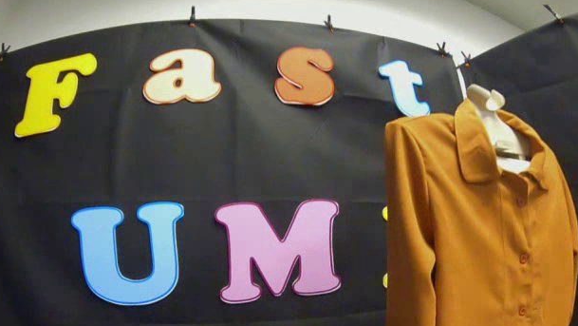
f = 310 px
Input: What distance is the orange-brown shirt at (479, 256) from the camera at?
a: 65.2 cm
b: 35.8 cm
Output: b
Input: How far from the camera would you say the surface at (520, 272) is?
a: 18.3 cm
b: 35.7 cm
c: 9.4 cm
d: 4.8 cm
Output: b
Input: Depth reading at the surface at (236, 68)?
a: 95.6 cm
b: 43.6 cm
Output: a
Input: Give me the range from the camera to the surface at (403, 176).
a: 21.5 cm
b: 75.0 cm
c: 11.5 cm
d: 40.2 cm
Output: d
